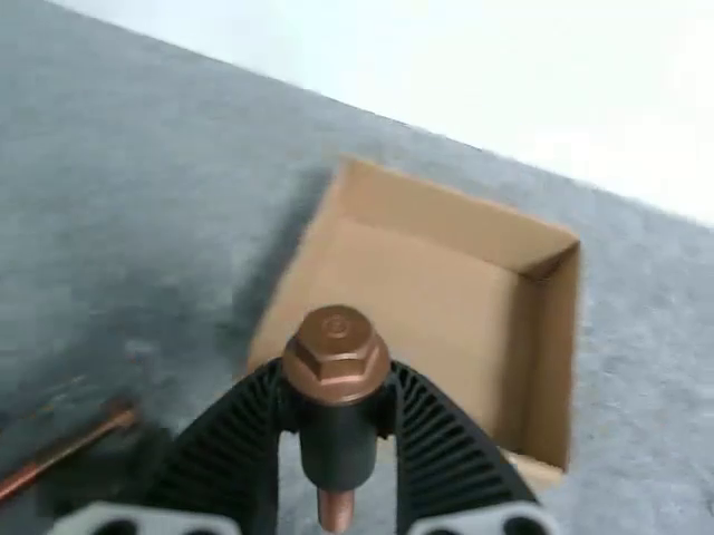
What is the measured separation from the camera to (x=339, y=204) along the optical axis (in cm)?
32.8

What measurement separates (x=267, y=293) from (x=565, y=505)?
20.1 cm

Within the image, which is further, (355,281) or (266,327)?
(355,281)

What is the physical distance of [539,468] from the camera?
0.226m

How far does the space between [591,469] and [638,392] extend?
0.063 metres

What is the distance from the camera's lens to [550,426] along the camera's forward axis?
0.256 metres

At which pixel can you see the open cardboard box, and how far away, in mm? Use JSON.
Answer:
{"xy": [469, 239], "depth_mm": 326}

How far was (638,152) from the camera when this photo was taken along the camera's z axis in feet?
1.234

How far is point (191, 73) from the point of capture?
40.0cm

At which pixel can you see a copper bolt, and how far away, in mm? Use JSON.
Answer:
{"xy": [336, 354], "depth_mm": 101}

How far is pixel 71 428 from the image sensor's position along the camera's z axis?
0.245m

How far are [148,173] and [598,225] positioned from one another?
12.80 inches

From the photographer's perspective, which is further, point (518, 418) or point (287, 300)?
point (518, 418)

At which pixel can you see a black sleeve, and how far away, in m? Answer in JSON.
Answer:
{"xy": [337, 447], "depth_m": 0.112}

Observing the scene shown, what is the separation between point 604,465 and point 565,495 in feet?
0.102

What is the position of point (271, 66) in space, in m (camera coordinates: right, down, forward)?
(-0.079, -0.163, 0.409)

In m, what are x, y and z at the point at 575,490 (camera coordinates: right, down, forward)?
(0.110, 0.119, 0.270)

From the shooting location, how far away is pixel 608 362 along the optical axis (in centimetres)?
31.7

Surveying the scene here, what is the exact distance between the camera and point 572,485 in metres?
0.272

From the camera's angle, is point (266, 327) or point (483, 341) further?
point (483, 341)
